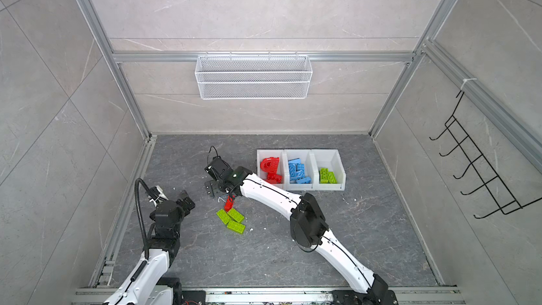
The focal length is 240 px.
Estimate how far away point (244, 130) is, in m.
1.255
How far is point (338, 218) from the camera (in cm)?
93.9
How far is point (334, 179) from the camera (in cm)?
104.5
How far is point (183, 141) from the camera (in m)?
1.203
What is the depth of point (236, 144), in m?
1.189
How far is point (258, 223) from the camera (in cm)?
92.7
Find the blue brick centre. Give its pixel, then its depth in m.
(294, 173), 1.005 m
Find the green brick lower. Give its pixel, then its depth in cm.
(240, 228), 89.6 cm
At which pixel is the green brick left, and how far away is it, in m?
(223, 216), 0.935 m
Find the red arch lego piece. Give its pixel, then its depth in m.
(270, 164), 1.045 m
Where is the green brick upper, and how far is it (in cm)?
(232, 212), 93.5 cm
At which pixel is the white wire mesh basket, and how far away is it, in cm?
(288, 80), 89.9 cm
